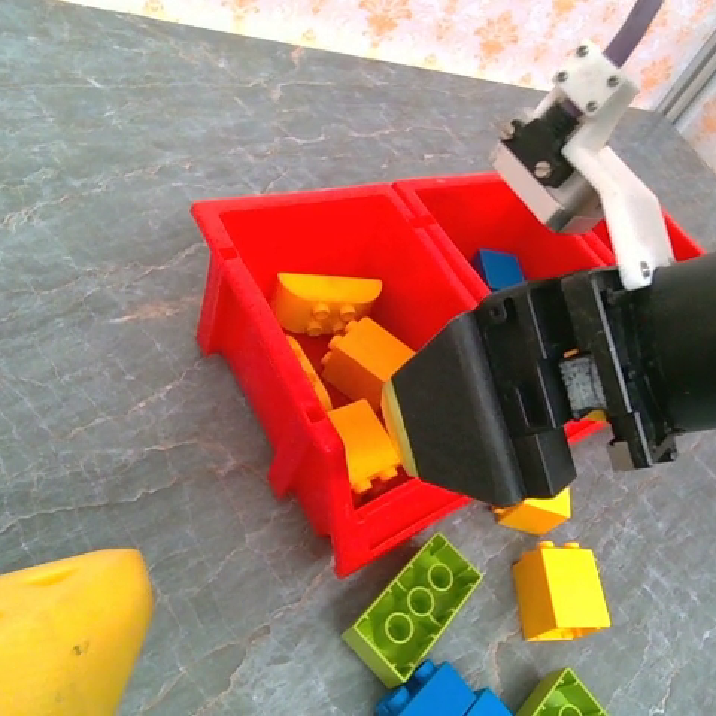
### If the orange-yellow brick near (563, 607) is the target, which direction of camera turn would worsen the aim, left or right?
Left

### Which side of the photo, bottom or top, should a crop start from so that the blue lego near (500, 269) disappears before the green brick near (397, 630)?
Top

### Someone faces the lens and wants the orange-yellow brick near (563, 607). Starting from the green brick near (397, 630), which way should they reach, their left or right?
Left

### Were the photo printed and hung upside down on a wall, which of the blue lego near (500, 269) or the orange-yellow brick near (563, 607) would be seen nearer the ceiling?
The orange-yellow brick

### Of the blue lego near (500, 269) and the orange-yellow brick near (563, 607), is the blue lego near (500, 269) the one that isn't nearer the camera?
Yes

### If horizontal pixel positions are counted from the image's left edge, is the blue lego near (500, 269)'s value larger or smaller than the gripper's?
Larger

